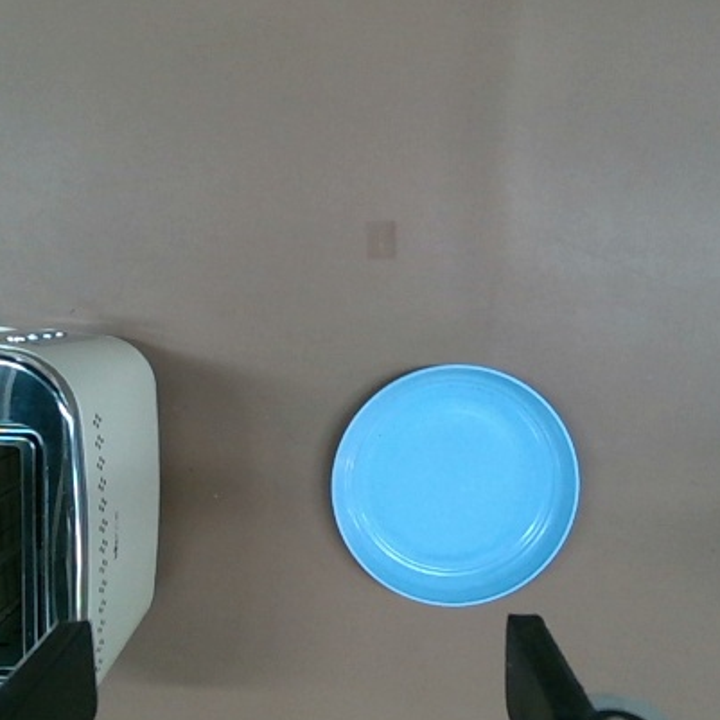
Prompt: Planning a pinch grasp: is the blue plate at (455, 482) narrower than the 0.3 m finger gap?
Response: Yes

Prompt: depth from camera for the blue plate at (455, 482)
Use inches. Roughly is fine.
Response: 23

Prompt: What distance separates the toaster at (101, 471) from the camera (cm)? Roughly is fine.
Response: 43

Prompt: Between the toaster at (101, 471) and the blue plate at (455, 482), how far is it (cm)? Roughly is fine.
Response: 28

